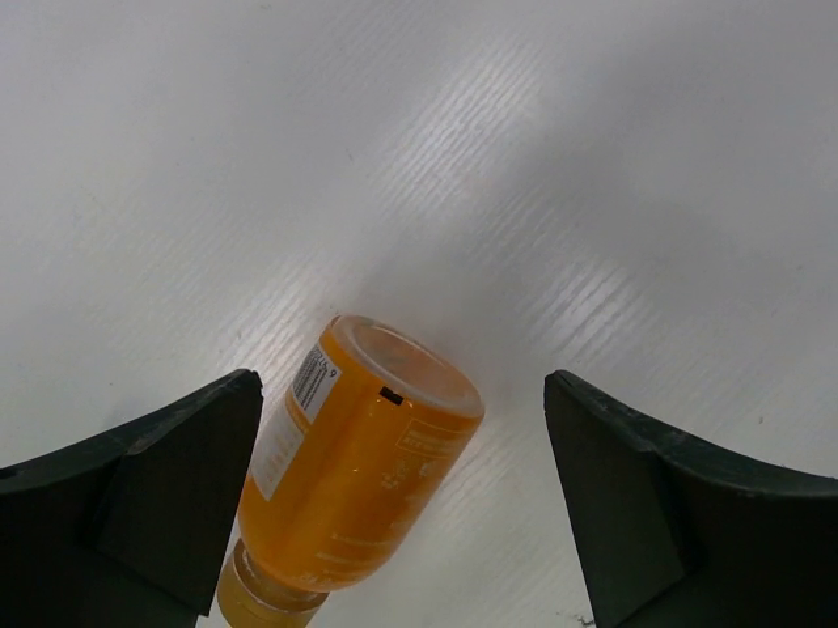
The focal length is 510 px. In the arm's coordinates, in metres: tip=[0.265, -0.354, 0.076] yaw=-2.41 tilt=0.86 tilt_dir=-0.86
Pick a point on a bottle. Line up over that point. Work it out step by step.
Bottle: at (354, 484)
Where the gripper would land: (402, 377)
Gap right in the picture ≈ -0.013 m
Gap up in the picture ≈ -0.028 m
Picture right, in the arm's axes = (cos(yaw), sin(yaw)) = (cos(-2.41), sin(-2.41)) = (-0.744, -0.668)
Picture up, in the arm's axes = (-sin(yaw), cos(yaw)) = (0.668, -0.744)
Move = gap right · picture right + gap up · picture up = -0.013 · (-0.744, -0.668) + (-0.028) · (0.668, -0.744) = (-0.009, 0.030) m
New position = tip + move = (0.265, -0.354) + (-0.009, 0.030) = (0.256, -0.324) m
Distance to move = √((-0.009)² + 0.030²) = 0.031 m
Lined up to begin with (within 0.02 m)? 0.031 ≥ 0.02, so no
